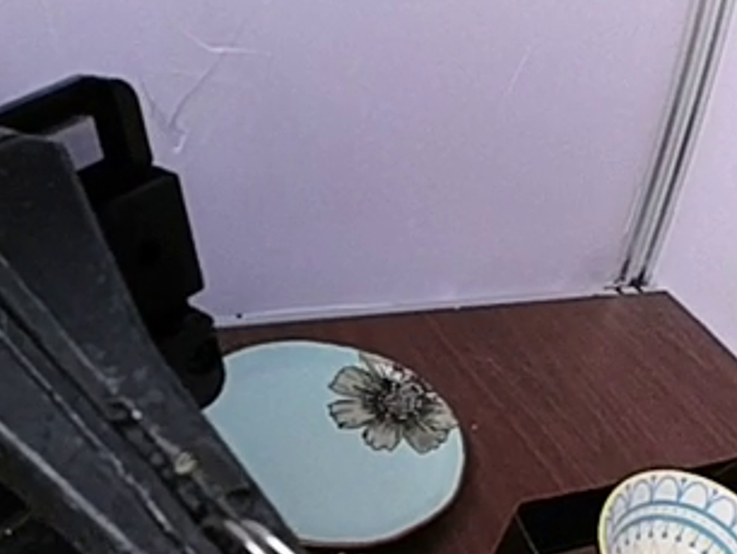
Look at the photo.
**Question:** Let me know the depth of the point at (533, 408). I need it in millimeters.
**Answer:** approx. 627 mm

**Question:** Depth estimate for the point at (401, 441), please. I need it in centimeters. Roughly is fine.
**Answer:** approx. 56 cm

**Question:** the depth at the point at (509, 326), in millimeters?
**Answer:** approx. 726 mm

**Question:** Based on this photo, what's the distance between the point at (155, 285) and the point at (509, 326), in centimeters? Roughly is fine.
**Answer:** approx. 60 cm

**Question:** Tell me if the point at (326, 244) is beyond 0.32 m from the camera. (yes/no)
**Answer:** yes

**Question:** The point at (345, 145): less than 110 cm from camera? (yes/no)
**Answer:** yes

